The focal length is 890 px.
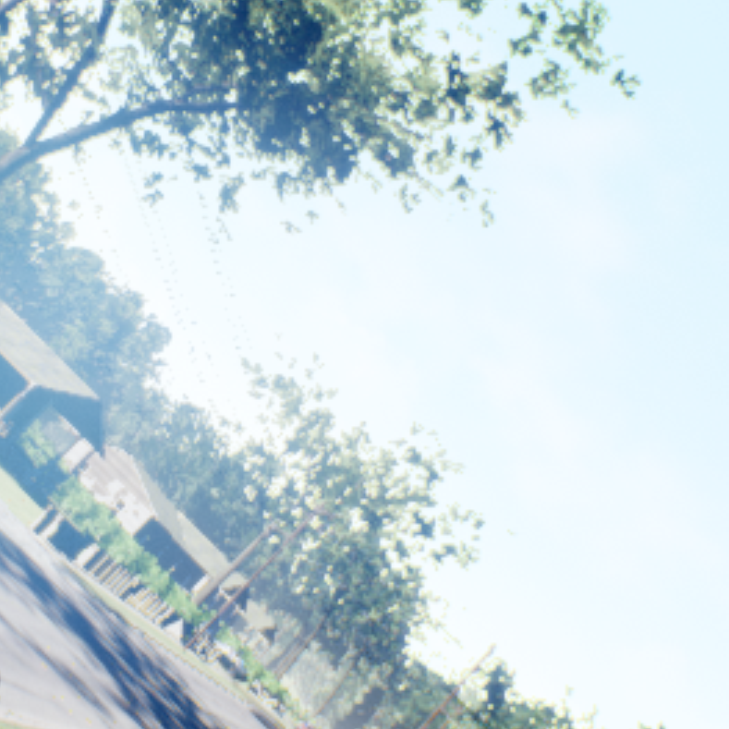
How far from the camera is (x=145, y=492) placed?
72.0 meters

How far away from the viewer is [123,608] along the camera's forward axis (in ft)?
132

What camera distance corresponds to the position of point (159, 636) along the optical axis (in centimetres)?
4471

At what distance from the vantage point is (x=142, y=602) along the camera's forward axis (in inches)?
1865

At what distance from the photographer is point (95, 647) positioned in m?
25.2

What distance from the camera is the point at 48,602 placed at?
24.0 metres

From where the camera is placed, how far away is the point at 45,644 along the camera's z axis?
19410 millimetres

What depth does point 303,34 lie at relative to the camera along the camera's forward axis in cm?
2343
